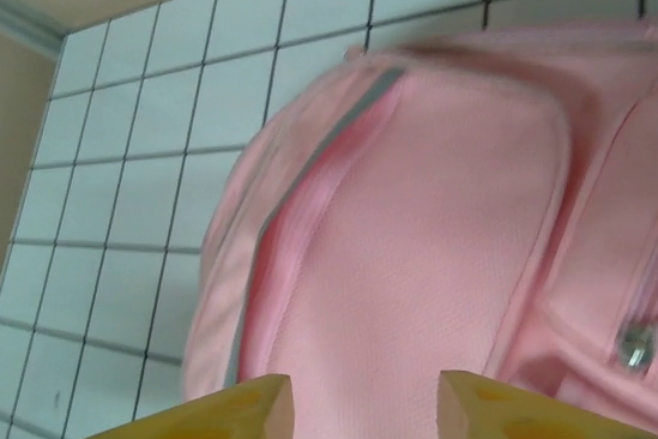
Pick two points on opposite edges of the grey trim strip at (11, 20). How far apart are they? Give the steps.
Real size ~ 4.9 cm
Edge pixels: (4, 33), (22, 3)
Size in pixels = sqrt((22 - 4)**2 + (33 - 3)**2) = 35 px
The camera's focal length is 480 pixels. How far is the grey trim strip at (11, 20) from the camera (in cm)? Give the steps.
Distance = focal length * real size / size in pixels = 480 * 4.9 / 35 = 67.2 cm
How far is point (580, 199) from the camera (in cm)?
18.5
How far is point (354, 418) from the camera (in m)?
0.210
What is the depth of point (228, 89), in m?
0.471
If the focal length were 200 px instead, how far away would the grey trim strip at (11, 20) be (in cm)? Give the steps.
Distance = focal length * real size / size in pixels = 200 * 4.9 / 35 = 28.0 cm
